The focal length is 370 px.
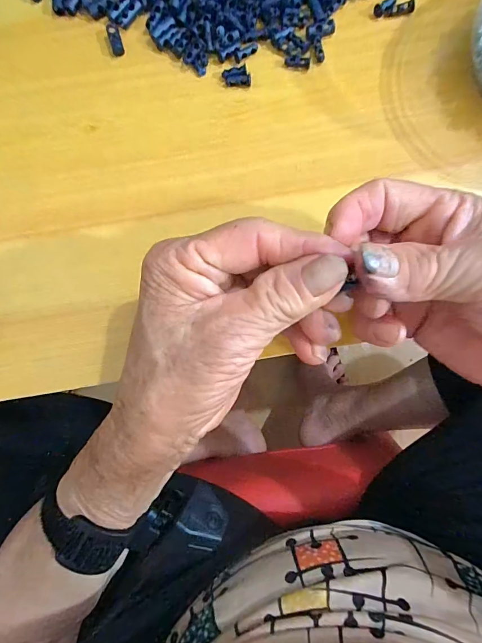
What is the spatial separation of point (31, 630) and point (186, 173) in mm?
295

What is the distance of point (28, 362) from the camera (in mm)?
234

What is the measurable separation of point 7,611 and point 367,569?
220mm

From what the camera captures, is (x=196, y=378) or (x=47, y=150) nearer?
(x=196, y=378)

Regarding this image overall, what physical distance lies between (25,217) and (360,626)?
323mm

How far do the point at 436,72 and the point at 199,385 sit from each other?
0.254 m

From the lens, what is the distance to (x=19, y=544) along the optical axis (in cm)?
21.6

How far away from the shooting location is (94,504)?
0.601ft

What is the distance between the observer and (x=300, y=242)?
146 millimetres

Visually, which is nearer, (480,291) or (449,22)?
(480,291)

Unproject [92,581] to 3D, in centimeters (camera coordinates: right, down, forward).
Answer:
(-9.1, 15.8, 22.3)

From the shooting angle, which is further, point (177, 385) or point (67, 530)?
point (67, 530)

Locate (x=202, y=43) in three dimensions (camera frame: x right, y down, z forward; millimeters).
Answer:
(-25, -181, 239)

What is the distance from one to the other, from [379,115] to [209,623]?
0.356m

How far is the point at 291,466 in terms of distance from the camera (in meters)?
0.443

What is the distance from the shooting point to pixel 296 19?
0.241 metres

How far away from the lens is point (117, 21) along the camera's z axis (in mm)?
246

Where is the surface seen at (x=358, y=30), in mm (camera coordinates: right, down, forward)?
(78, -193, 243)

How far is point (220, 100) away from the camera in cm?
24.4

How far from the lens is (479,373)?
0.563 ft

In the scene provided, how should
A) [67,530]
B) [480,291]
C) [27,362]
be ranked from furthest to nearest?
1. [27,362]
2. [67,530]
3. [480,291]

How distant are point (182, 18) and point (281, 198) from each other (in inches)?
5.44

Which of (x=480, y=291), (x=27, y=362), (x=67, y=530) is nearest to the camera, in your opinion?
(x=480, y=291)
